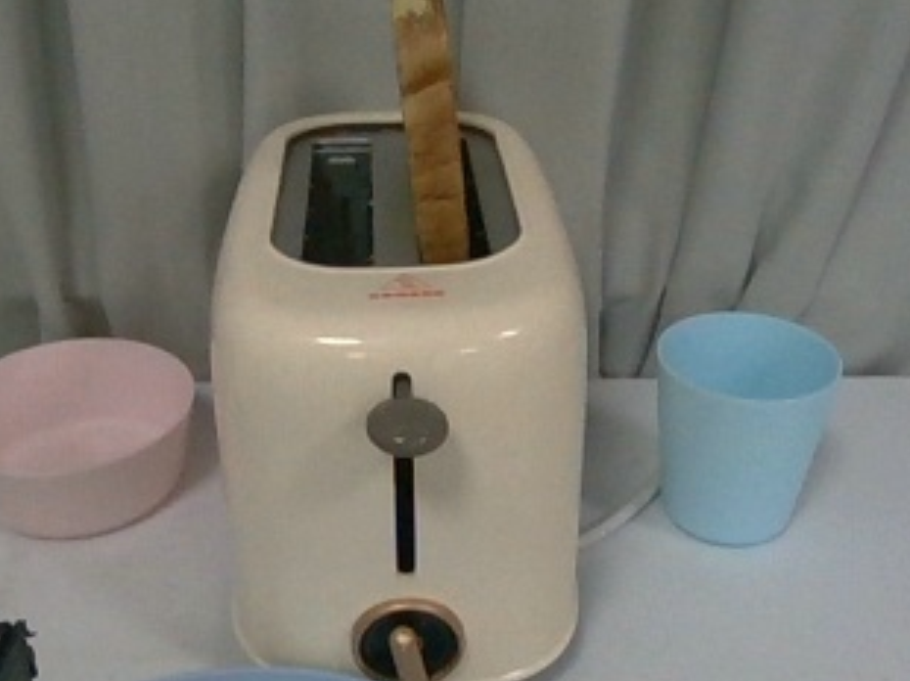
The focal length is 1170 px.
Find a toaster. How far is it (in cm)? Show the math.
Location: (397, 394)
Endpoints: (215, 403), (582, 403)
Size in pixels = 582 - 215 = 367 px
Physical size ≈ 12.1 cm
Depth = focal length · physical size / size in pixels = 1170 · 12.1 / 367 = 38.6 cm
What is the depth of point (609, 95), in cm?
50.3
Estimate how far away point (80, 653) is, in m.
0.464
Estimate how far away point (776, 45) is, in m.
0.507
